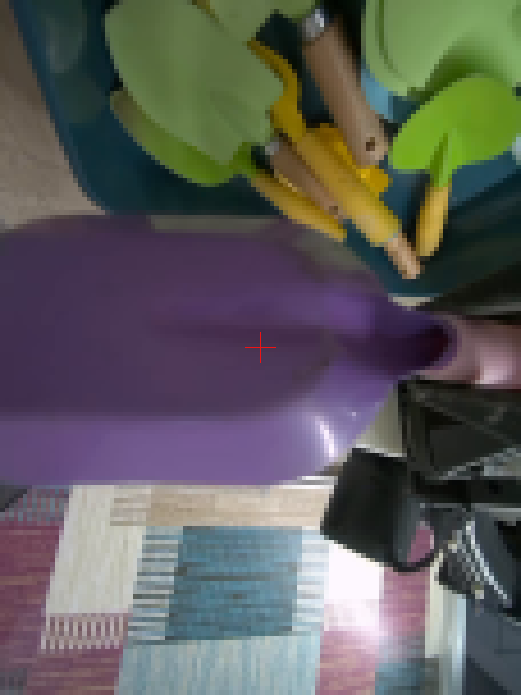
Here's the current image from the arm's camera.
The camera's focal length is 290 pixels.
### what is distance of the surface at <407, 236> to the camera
0.341 m

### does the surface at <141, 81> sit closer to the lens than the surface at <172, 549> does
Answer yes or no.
yes

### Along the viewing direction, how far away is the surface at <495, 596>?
0.325 m

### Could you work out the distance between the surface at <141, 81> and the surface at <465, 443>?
0.272 m

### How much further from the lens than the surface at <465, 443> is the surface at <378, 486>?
0.083 m

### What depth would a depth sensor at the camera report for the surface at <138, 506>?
0.582 m

